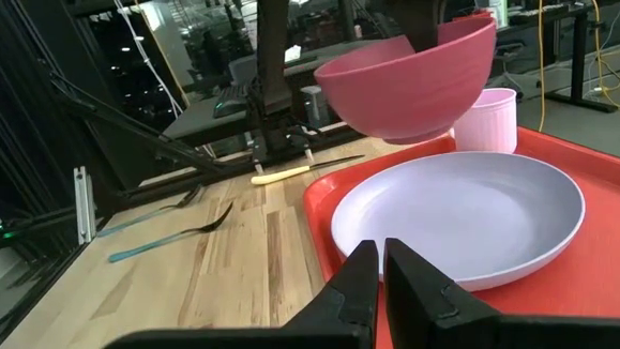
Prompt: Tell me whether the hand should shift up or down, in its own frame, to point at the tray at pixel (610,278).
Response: down

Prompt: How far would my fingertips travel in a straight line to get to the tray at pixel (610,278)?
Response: 26.6 centimetres

